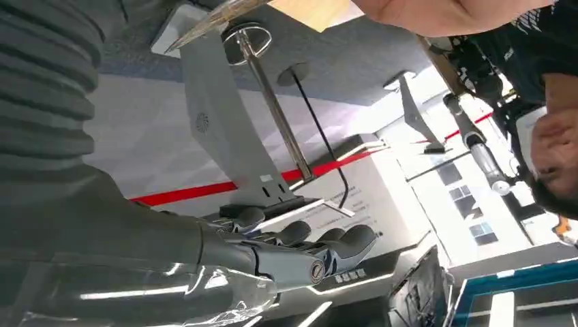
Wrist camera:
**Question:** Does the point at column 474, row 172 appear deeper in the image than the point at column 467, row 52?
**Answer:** yes

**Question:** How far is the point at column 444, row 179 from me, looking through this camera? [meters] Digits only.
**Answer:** 5.53

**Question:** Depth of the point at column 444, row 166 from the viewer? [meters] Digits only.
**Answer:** 5.52

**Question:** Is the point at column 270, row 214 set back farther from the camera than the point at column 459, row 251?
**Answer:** no

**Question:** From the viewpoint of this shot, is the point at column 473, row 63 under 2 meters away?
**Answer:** yes

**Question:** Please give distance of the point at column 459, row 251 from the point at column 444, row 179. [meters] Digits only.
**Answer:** 1.36

